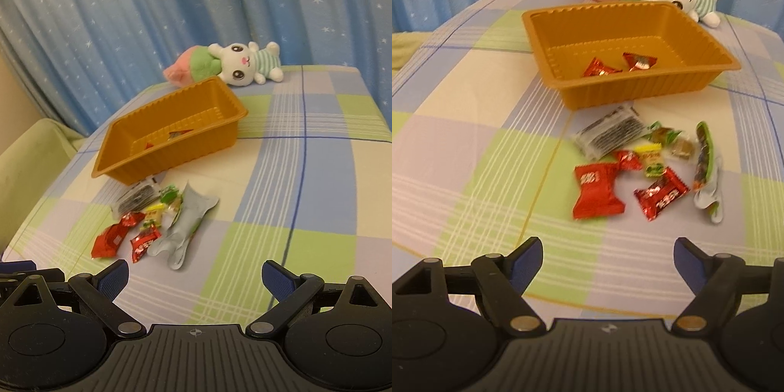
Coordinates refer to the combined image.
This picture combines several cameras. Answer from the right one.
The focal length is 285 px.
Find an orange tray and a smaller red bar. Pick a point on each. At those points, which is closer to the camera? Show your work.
Orange tray: at (647, 88), depth ≈ 35.5 cm
Smaller red bar: at (662, 195), depth ≈ 27.5 cm
Comparison: 27.5 < 35.5
Closer: smaller red bar
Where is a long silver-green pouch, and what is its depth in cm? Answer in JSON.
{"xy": [705, 164], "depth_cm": 28.3}
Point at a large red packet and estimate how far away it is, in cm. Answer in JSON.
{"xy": [595, 195], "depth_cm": 25.6}
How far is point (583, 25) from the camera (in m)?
0.425
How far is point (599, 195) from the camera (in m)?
0.256
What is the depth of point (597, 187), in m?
0.259
